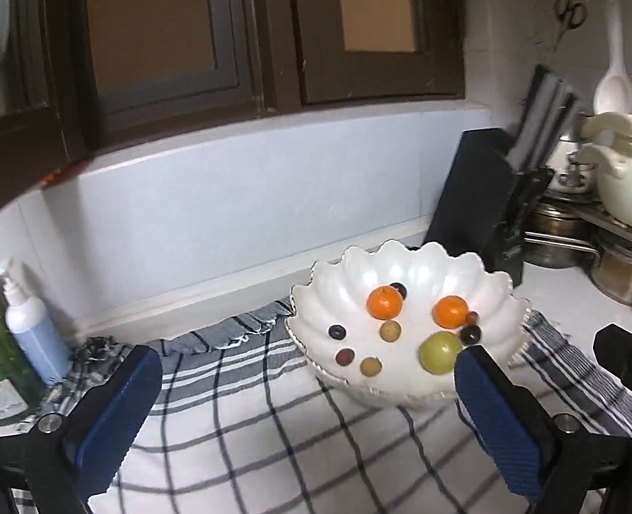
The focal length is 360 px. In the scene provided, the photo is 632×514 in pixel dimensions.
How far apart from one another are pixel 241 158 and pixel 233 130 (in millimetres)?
41

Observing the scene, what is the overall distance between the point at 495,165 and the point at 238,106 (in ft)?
1.280

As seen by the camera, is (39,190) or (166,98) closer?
(39,190)

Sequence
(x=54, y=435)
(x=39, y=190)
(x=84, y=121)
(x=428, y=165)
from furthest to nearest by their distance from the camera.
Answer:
(x=428, y=165)
(x=84, y=121)
(x=39, y=190)
(x=54, y=435)

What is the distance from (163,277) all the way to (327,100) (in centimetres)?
35.6

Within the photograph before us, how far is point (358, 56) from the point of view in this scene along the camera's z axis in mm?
507

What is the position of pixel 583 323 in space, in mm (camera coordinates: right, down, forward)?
(389, 99, 407)

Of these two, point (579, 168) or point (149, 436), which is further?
point (579, 168)

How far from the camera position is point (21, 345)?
0.321 m

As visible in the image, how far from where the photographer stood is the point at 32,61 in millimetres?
245

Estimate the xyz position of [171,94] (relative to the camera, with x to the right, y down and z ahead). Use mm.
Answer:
(-226, -253, 485)

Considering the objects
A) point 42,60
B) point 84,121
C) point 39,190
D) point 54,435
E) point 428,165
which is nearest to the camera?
point 54,435

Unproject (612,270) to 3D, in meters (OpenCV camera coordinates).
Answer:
(0.475, 0.027, 0.426)

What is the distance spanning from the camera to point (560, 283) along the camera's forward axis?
0.497 meters

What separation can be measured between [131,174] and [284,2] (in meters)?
0.326

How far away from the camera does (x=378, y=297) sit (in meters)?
0.458

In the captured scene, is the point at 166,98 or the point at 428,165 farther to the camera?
the point at 428,165

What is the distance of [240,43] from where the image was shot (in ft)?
1.618

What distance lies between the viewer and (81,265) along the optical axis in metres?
0.392

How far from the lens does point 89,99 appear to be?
427 millimetres

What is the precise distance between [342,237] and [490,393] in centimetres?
47.5

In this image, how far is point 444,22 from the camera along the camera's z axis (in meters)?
0.540

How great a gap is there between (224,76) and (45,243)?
14.48 inches
